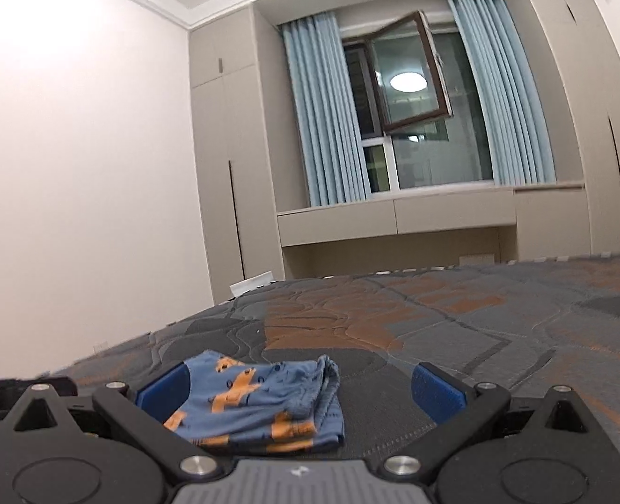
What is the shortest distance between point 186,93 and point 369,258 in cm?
167.7

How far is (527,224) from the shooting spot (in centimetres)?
155.9

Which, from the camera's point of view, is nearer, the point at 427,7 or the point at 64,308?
the point at 64,308

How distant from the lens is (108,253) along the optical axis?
4.914 feet

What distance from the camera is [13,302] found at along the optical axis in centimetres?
100.1

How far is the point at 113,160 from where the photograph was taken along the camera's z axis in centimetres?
155.9

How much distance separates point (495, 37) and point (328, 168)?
1594 millimetres

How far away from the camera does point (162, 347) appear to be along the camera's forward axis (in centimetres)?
67.5

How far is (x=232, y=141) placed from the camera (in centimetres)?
208.2

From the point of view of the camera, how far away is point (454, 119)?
2.356 metres

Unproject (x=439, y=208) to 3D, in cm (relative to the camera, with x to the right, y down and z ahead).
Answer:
(67.2, -23.7, 172.0)

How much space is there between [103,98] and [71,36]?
436mm

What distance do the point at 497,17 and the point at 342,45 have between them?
1.222 metres

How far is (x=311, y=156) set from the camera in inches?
93.19

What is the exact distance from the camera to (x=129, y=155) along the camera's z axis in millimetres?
1669

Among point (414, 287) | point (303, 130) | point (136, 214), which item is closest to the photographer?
point (414, 287)

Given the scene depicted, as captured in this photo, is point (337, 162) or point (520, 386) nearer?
point (520, 386)

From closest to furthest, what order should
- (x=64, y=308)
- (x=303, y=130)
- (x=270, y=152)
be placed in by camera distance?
(x=64, y=308)
(x=270, y=152)
(x=303, y=130)

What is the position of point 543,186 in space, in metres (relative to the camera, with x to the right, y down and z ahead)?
(1.226, -0.372, 1.505)

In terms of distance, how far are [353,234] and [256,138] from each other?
830 mm

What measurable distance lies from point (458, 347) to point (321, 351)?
22.5 cm

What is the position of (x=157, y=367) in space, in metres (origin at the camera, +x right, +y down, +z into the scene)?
(-0.274, 0.203, 0.555)

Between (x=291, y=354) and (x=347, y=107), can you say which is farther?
(x=347, y=107)
